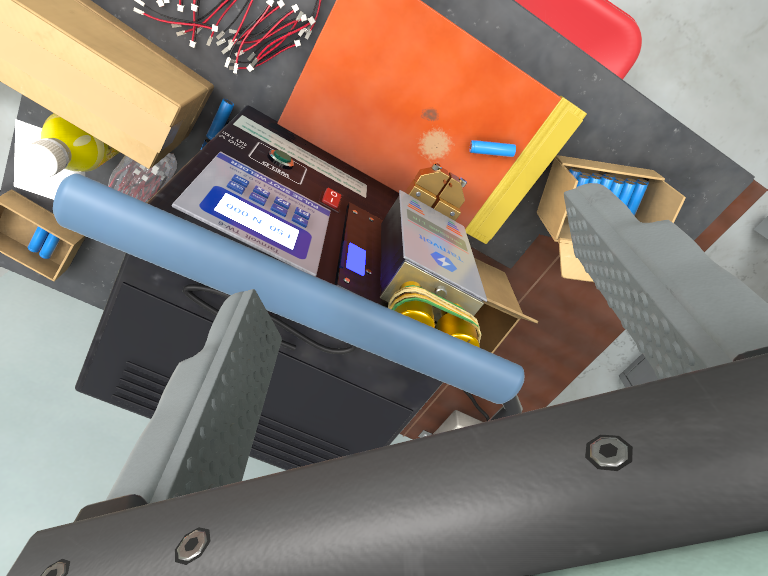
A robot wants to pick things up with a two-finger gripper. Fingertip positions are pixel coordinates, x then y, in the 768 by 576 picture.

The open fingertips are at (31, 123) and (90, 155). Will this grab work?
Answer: Yes

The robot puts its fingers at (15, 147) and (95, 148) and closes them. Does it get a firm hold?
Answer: Yes

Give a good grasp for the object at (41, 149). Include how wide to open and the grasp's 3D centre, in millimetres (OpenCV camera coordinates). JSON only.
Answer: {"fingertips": [[37, 126], [76, 175]], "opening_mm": 55, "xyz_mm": [-329, -137, 526]}

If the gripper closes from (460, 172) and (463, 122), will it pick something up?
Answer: No

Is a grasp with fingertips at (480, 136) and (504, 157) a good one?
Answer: No

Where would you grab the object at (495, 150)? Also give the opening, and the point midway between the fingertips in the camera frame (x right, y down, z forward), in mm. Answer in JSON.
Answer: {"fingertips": [[489, 163], [495, 129]], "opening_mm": 38, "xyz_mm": [123, -159, 590]}

